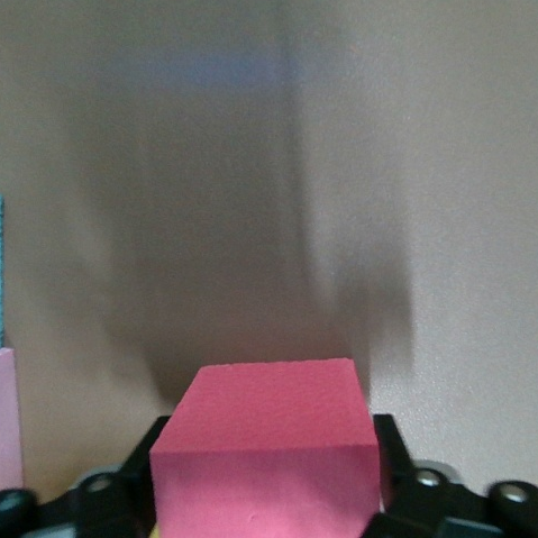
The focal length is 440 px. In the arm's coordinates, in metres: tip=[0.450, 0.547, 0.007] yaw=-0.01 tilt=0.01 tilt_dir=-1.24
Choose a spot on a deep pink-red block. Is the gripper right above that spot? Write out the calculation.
Deep pink-red block: pixel (265, 453)
Spot straight below the gripper: (276, 428)
Offset right in the image ≈ 0.001 m
Offset up in the image ≈ 0.021 m, after correcting for the viewing angle (in raw pixels, the point is below the landing spot)
Image right, in the arm's axes = (cos(yaw), sin(yaw)) = (cos(-0.01), sin(-0.01)) = (1.000, -0.010)
Image up, in the arm's axes = (-sin(yaw), cos(yaw)) = (0.010, 1.000)
Move = offset right · image right + offset up · image up = 0.001 · (1.000, -0.010) + 0.021 · (0.010, 1.000) = (0.001, 0.021) m
Goal = tip + move = (0.450, 0.547) + (0.001, 0.021) = (0.451, 0.568) m
Length of the move = √(0.001² + 0.021²) = 0.021 m
Lined up (within 0.02 m)? 0.021 ≥ 0.02, so no
